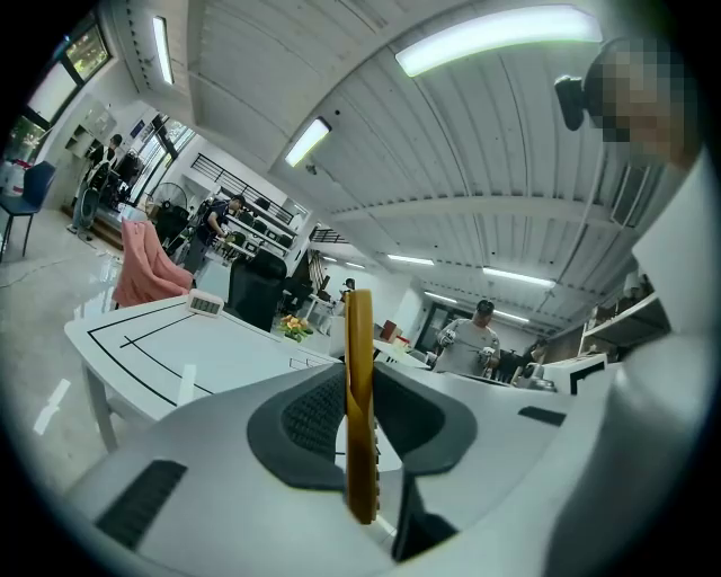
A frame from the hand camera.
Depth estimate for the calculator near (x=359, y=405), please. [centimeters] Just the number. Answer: 9.5
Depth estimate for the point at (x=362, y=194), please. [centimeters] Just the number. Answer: 294.4
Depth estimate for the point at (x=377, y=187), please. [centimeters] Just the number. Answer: 258.3
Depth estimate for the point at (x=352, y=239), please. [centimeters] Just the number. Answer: 458.0
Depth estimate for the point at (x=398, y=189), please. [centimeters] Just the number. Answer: 242.3
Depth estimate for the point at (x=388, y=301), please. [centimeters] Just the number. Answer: 490.9
